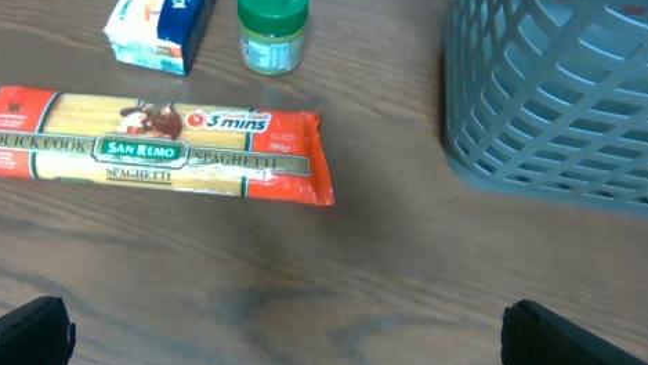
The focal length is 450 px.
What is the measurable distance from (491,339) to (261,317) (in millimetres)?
184

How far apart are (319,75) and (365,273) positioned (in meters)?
0.209

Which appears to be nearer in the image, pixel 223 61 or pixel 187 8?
pixel 187 8

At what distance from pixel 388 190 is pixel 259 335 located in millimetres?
171

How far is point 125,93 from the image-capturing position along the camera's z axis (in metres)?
0.425

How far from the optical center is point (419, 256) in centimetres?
39.5

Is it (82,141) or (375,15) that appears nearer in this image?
(82,141)

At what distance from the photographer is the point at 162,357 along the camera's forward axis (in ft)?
1.085

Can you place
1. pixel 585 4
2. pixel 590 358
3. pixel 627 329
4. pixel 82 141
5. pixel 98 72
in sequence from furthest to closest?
pixel 98 72, pixel 627 329, pixel 82 141, pixel 585 4, pixel 590 358

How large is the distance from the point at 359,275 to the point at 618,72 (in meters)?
0.228

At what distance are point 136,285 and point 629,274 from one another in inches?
16.58

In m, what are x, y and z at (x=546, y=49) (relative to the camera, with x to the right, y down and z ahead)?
(0.126, -0.076, 0.263)

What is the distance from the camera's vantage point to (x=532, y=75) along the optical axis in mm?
279

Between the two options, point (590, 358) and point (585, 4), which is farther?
point (585, 4)

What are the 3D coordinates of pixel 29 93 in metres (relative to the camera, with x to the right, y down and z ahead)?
(-0.267, -0.080, 0.380)

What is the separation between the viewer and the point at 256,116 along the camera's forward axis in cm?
39.6

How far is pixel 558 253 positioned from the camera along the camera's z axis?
41.5cm

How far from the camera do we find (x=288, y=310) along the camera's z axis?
1.178 feet

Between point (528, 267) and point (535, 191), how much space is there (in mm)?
67

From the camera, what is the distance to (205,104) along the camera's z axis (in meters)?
0.432

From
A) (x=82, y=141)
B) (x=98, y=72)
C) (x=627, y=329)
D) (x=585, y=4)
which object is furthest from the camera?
(x=98, y=72)

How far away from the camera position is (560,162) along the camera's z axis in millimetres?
350

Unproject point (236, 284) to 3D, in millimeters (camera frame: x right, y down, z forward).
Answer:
(-71, 82, 362)
